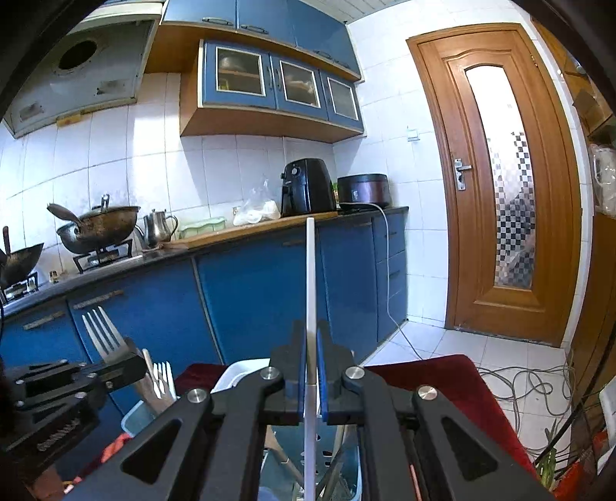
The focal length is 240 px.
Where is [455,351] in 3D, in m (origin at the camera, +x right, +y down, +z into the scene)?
(0.831, 0.473, 1.094)

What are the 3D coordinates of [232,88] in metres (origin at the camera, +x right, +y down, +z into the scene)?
(-0.324, -0.759, 0.753)

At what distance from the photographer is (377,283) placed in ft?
3.935

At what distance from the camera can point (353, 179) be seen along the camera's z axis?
1256 mm

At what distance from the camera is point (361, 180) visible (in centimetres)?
123.3

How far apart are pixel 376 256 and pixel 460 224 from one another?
55.2 cm

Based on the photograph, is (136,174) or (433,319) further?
(433,319)

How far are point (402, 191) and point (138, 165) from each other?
4.809 feet

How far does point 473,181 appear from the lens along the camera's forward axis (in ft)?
3.282

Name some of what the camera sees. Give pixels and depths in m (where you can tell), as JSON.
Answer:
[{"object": "brown wooden door", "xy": [512, 185]}, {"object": "thin white stick", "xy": [310, 308]}, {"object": "steel kettle", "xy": [158, 228], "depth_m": 0.810}, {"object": "dark metal wok", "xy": [102, 226]}]

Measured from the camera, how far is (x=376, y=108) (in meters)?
1.260

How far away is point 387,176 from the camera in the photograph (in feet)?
4.543

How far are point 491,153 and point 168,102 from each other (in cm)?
170.0

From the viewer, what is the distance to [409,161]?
124.6cm

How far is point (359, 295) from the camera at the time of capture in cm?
109.5

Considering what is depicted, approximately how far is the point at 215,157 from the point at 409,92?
3.988 ft

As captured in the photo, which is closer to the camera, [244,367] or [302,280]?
[244,367]

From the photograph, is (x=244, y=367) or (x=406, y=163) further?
(x=406, y=163)
